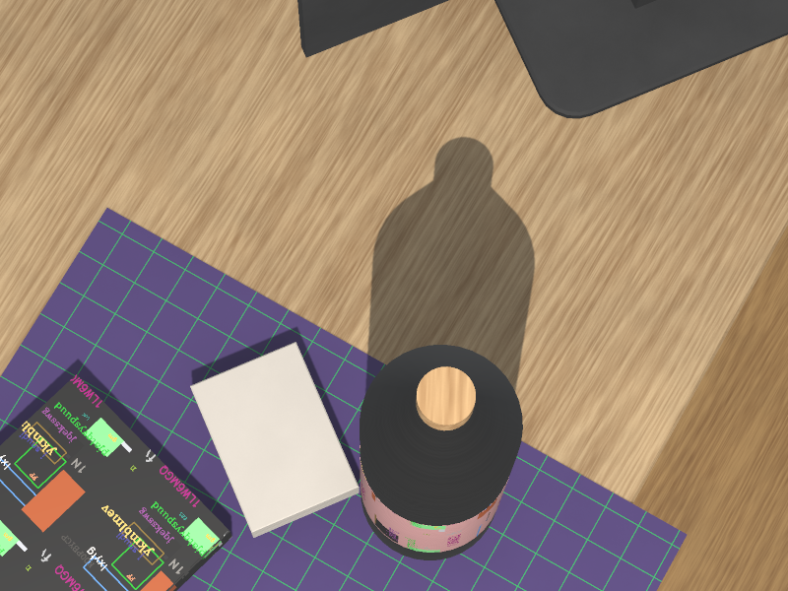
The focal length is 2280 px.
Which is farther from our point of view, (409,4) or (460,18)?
(460,18)

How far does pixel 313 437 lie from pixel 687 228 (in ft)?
0.933

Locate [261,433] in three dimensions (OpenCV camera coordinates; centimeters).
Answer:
(-8.3, 8.7, 143.1)

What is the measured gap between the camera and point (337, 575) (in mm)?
1437

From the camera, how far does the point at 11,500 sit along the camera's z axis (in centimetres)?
142.0

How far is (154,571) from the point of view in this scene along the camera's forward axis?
1410 millimetres

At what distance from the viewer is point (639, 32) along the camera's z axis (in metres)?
1.517

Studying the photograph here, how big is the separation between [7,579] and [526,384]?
0.350 m

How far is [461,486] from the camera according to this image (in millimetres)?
1204

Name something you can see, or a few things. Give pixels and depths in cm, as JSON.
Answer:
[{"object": "bottle", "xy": [436, 449], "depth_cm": 117.9}]

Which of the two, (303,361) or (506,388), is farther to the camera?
(303,361)

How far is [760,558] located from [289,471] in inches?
38.57

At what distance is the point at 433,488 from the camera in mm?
1203

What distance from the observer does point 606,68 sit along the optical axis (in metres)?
1.511

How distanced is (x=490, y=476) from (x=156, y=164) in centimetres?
40.2

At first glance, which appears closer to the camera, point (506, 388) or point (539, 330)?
point (506, 388)

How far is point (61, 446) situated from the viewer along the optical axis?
56.24 inches

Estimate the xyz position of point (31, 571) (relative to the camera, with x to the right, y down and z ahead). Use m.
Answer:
(-0.224, 0.171, 1.409)
